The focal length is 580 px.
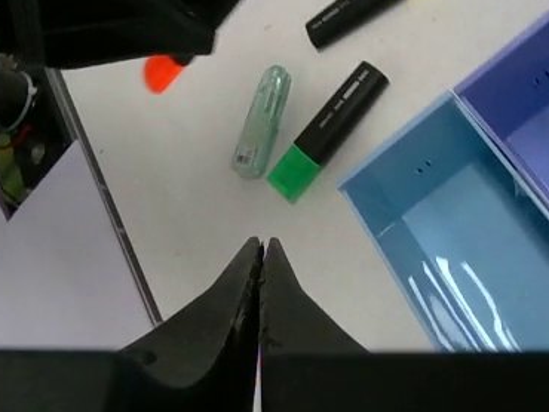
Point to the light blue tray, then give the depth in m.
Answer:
[407, 194], 0.334 m

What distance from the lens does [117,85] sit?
553 millimetres

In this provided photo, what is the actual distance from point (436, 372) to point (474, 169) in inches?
12.54

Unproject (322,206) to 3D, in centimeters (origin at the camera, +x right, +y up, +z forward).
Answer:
(3.3, 0.0, 39.1)

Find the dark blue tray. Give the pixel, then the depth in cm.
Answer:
(511,82), 28.1 cm

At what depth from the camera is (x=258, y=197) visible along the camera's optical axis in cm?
42.4

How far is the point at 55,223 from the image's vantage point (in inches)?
21.94

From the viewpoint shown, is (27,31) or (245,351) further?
(27,31)

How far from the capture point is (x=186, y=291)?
0.444 metres

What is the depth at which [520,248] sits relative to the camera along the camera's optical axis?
309 millimetres

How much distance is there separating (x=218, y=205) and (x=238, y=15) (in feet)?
0.531

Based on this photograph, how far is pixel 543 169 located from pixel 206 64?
0.943ft

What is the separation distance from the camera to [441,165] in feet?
1.059

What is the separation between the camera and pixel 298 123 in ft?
1.367

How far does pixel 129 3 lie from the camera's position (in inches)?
9.29

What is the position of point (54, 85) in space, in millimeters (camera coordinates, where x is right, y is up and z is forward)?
(-230, 127, 606)

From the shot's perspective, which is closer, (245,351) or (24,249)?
(245,351)

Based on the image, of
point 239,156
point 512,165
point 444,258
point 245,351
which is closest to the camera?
point 245,351

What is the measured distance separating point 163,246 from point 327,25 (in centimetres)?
21.3
